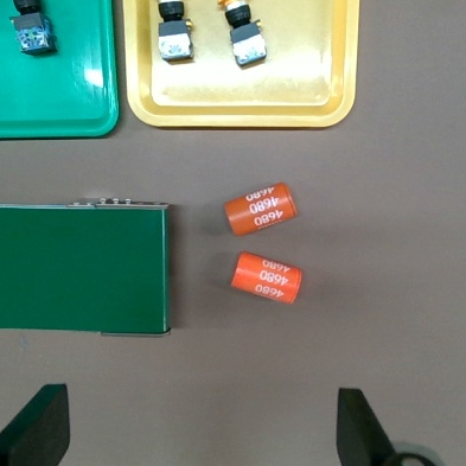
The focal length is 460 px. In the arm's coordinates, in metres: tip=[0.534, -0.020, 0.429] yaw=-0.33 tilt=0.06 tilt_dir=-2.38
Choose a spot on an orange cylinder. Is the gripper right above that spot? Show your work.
Orange cylinder: at (267, 206)
Spot straight below the gripper: (235, 224)
Offset right in the picture ~ 0.038 m
Offset up in the picture ~ 0.022 m
Picture right, in the arm's axes = (cos(yaw), sin(yaw)) = (cos(-0.33), sin(-0.33)) = (0.946, -0.324)
Picture up, in the arm's axes = (-sin(yaw), cos(yaw)) = (0.324, 0.946)
Move = offset right * picture right + offset up * picture up = 0.038 * (0.946, -0.324) + 0.022 * (0.324, 0.946) = (0.043, 0.008) m
Target = tip + move = (0.534, -0.020) + (0.043, 0.008) = (0.577, -0.012) m
Length of the move = sqrt(0.043**2 + 0.008**2) = 0.044 m
Lined up (within 0.02 m)? 0.044 >= 0.02, so no
